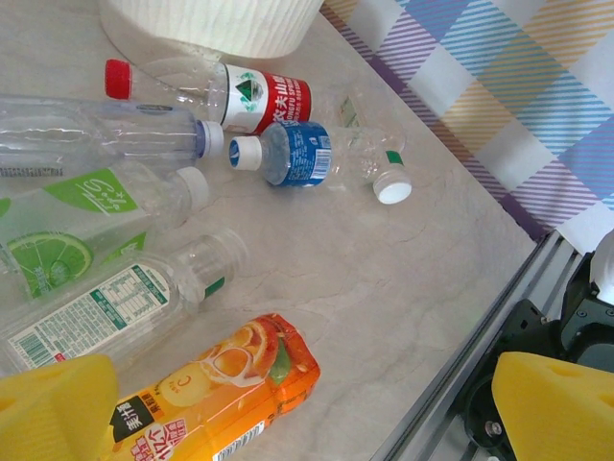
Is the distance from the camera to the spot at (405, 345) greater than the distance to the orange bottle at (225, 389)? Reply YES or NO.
YES
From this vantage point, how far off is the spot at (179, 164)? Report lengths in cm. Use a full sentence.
The distance between the lens and the spot at (179, 164) is 31.4 cm.
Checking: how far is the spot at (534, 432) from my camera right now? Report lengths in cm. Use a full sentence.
The spot at (534, 432) lies at roughly 7.8 cm from the camera.
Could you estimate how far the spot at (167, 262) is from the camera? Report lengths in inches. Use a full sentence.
The spot at (167, 262) has a depth from the camera of 9.2 in.
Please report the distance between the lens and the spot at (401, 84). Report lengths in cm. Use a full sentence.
From the lens, the spot at (401, 84) is about 69.3 cm away.
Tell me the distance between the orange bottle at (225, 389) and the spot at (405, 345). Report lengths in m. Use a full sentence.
The actual distance between the orange bottle at (225, 389) and the spot at (405, 345) is close to 0.201 m.
